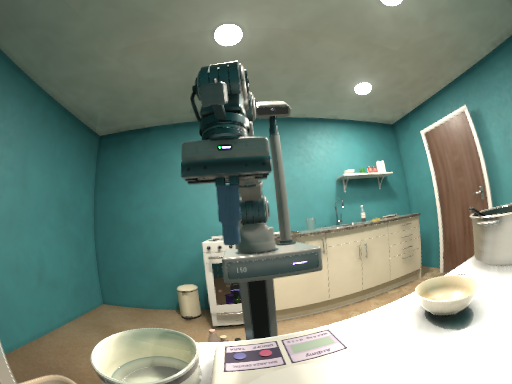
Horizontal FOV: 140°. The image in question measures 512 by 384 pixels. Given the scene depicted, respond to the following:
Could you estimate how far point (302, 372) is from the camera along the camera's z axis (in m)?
0.136

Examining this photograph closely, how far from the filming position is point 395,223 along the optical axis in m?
2.127

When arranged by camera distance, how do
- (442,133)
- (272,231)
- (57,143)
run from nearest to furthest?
(272,231) < (57,143) < (442,133)

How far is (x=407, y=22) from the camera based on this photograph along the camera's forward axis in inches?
40.15

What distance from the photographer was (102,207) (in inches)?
92.73

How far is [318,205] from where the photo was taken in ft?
8.751

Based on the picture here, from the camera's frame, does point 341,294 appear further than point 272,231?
Yes

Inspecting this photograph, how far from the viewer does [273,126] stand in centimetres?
100.0

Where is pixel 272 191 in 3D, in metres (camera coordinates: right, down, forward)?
(0.208, -0.006, 2.636)

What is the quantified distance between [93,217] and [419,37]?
14.385 feet

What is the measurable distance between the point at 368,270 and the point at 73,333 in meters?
3.230

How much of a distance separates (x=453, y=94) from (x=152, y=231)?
14.354 feet

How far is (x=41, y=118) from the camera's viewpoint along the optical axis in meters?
1.254

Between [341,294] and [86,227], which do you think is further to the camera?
[86,227]

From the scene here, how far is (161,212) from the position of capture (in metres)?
2.445

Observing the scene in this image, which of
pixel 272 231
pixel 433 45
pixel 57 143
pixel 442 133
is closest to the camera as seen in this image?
pixel 272 231

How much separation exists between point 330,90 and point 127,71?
7.313 ft

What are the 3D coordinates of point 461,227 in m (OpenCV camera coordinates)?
(2.574, 0.445, 1.686)

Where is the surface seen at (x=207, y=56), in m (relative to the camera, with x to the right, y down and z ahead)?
(-0.430, -1.202, 1.552)

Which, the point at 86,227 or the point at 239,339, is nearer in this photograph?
the point at 239,339

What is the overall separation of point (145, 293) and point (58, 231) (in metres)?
1.346

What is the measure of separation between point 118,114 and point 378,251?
3565 mm

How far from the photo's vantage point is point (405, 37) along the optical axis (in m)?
1.197
